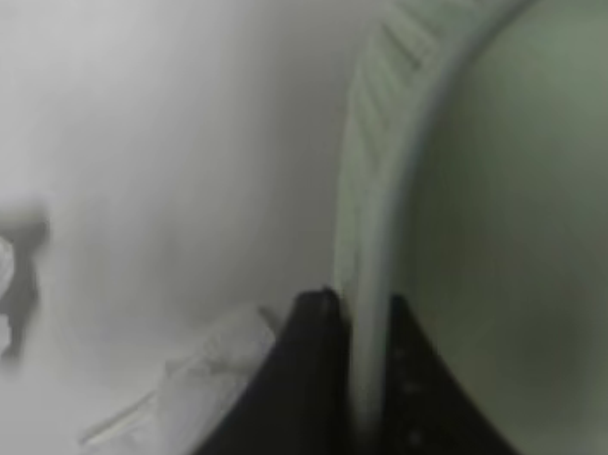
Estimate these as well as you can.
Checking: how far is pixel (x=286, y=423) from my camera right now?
I'd estimate 3 in.

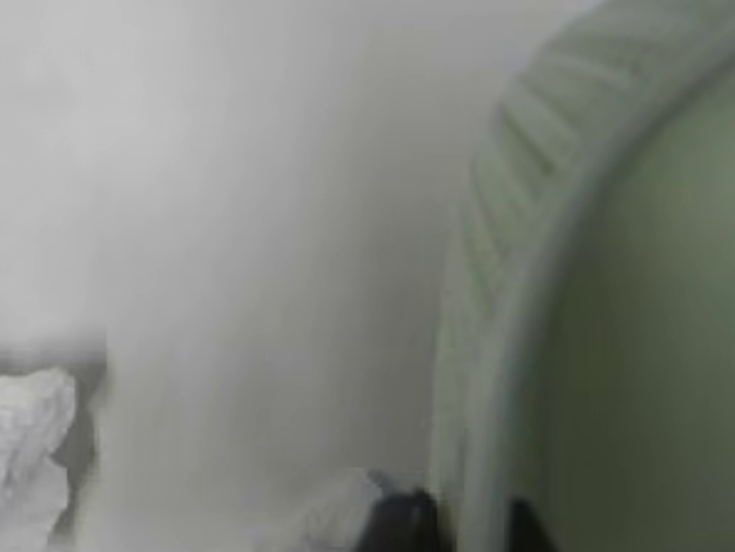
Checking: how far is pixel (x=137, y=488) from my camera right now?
I'd estimate 10 in.

